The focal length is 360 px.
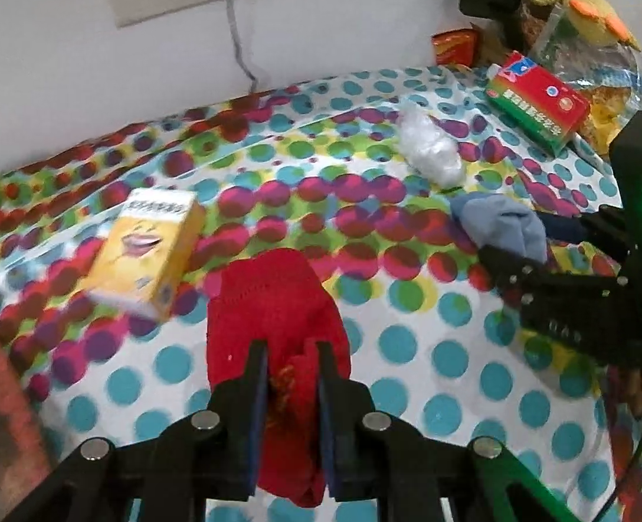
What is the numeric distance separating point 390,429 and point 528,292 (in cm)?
14.7

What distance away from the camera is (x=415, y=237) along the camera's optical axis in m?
0.25

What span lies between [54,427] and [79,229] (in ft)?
0.50

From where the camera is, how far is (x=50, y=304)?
0.21m

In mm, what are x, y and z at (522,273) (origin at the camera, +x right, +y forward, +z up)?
(122, 195, -8)

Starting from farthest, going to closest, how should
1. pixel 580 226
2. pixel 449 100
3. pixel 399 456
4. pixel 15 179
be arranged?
pixel 449 100
pixel 15 179
pixel 580 226
pixel 399 456

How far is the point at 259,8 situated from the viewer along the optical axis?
0.908ft

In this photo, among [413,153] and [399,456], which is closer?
[399,456]

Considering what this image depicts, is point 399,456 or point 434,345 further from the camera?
point 434,345

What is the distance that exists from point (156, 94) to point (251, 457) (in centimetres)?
34.1

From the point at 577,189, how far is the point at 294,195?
27.9cm

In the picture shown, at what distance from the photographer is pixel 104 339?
0.651 feet

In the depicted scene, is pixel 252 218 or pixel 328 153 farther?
pixel 328 153

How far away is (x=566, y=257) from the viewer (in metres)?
0.24

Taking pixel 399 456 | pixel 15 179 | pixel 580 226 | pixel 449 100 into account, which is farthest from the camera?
pixel 449 100

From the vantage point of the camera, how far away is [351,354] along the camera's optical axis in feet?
0.67

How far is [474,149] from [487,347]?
0.19 m

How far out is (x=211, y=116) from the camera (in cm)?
32.8

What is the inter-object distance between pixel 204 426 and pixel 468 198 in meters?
0.24

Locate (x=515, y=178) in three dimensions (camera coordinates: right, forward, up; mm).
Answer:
(169, 274, 69)

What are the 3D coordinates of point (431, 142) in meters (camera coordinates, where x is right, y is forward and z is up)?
(0.087, 0.263, 0.092)

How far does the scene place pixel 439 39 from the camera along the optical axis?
383 mm

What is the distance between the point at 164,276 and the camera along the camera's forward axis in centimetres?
20.1
